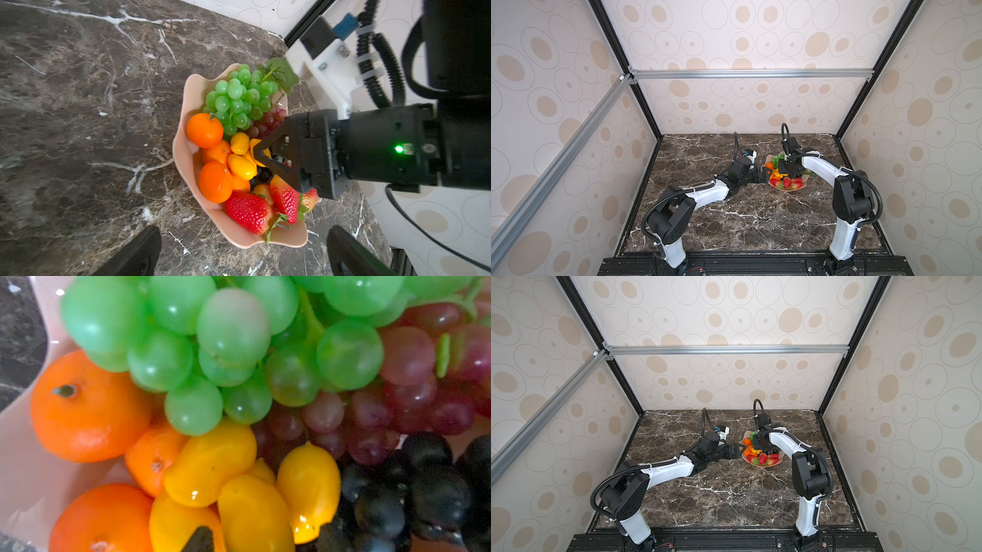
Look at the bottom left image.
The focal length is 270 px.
<question>Would the hand remain short of the pale pink fruit bowl at x=4, y=480 following a 11 mm forward move along its axis? Write 1 for yes and 0 for no.</question>
<answer>1</answer>
<question>Find the left/right offset of the pale pink fruit bowl at x=4, y=480 relative to the tips of the gripper. Report lengths in millimeters.</question>
<answer>106 mm left</answer>
